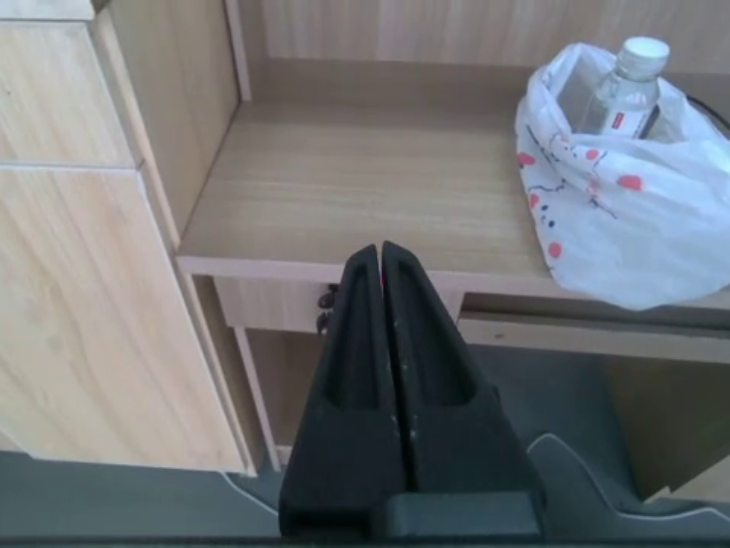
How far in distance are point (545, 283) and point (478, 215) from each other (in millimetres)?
103

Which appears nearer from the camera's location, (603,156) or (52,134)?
(52,134)

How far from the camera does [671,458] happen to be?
86.3cm

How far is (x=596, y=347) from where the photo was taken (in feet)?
1.98

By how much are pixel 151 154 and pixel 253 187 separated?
0.14 m

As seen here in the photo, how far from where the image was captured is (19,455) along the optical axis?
91.4 centimetres

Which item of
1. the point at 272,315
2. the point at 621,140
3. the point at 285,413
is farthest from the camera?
the point at 285,413

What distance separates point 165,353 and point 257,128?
30.7 centimetres

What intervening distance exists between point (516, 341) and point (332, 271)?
24.5cm

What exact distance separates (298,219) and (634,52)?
13.20 inches

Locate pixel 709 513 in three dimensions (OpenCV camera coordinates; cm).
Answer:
(62.7, 43.8, 95.4)

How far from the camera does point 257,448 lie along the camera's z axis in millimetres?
864

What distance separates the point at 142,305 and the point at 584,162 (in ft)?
1.58

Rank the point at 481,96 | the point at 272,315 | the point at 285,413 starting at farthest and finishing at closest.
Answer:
the point at 285,413 → the point at 481,96 → the point at 272,315

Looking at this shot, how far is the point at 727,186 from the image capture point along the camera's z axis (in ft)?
1.37

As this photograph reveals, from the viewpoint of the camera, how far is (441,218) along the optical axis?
0.55m

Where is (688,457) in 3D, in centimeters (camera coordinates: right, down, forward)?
(50.8, 29.0, 82.2)

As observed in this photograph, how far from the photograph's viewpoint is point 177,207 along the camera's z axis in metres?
0.49

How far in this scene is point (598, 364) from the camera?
1145 millimetres

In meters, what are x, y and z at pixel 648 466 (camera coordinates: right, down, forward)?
(0.504, 0.344, 0.923)

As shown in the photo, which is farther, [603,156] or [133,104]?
[603,156]

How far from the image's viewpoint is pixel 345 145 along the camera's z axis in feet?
2.05

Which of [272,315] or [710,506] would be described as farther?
[710,506]
